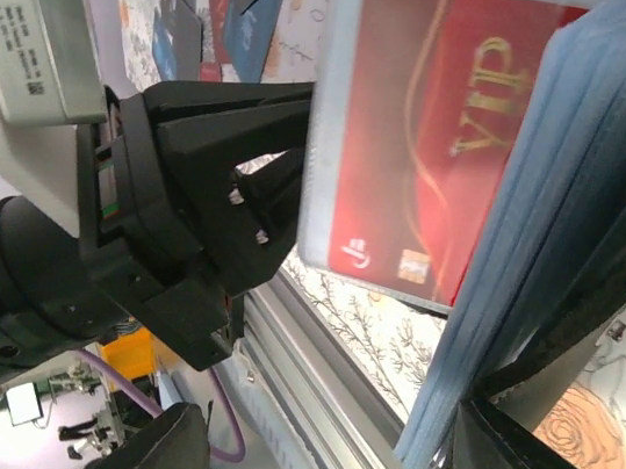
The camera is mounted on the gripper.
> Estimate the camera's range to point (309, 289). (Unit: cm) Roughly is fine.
28 cm
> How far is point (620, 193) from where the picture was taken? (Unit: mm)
79 mm
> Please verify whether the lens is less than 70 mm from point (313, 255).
No
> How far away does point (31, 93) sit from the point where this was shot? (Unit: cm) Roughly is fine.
12 cm
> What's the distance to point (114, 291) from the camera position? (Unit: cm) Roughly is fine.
14 cm
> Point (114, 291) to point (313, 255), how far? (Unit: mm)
55 mm
